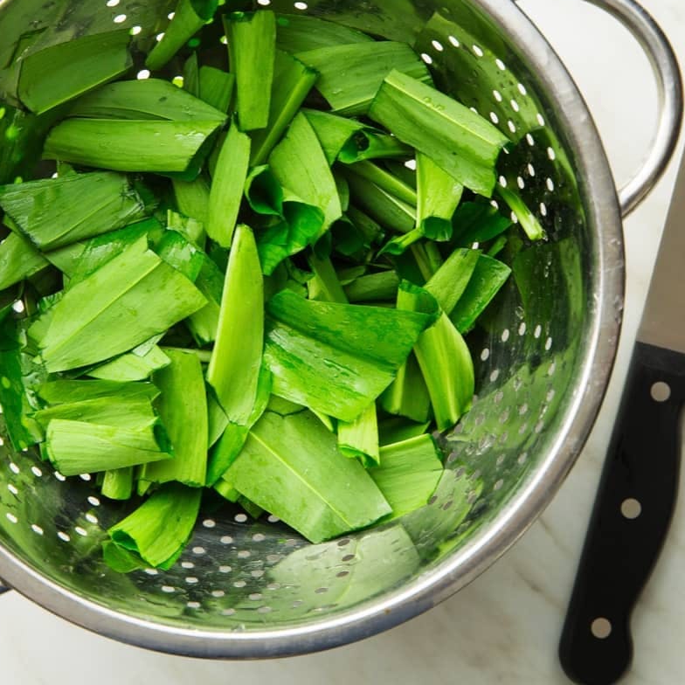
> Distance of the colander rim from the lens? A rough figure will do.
approximately 50 cm
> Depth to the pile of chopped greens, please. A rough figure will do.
approximately 56 cm
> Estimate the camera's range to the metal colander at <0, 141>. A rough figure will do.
approximately 57 cm
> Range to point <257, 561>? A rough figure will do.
approximately 56 cm
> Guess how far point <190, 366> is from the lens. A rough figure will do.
approximately 56 cm
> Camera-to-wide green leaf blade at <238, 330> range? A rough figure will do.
approximately 56 cm
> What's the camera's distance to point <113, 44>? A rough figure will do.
approximately 56 cm
